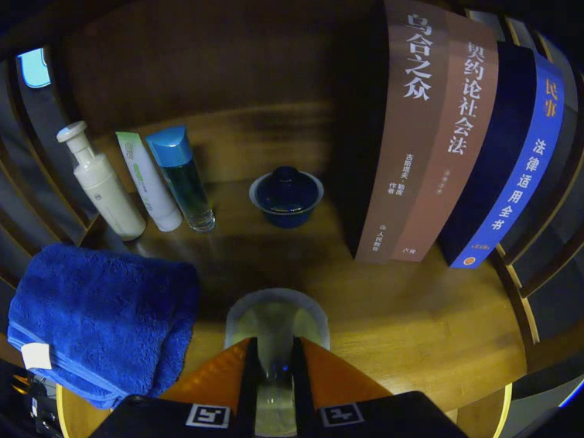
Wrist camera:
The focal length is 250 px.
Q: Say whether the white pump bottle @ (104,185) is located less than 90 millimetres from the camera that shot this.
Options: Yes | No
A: No
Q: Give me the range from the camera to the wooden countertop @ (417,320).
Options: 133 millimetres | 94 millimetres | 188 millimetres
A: 188 millimetres
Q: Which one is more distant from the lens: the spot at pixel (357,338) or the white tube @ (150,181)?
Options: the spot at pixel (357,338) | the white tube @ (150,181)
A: the white tube @ (150,181)
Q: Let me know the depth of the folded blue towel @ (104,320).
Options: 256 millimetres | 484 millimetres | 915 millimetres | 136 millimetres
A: 136 millimetres
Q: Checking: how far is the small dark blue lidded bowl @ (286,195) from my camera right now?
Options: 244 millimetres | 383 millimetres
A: 244 millimetres
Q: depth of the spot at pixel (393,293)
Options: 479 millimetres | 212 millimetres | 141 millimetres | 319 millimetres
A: 212 millimetres
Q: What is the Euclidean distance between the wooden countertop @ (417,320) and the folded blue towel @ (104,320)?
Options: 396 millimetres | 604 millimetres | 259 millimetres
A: 259 millimetres
